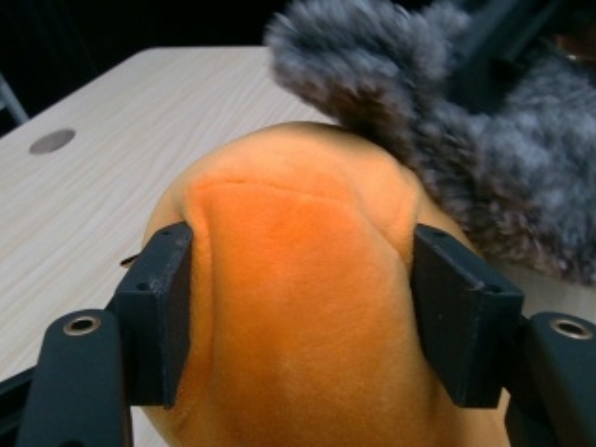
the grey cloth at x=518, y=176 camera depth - 0.115 m
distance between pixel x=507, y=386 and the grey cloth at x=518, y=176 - 0.063 m
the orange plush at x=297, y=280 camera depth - 0.085 m
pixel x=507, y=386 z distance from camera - 0.075 m
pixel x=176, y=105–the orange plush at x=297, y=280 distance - 0.388 m
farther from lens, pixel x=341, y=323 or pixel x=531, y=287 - Pixel x=531, y=287
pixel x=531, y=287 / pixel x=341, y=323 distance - 0.163 m
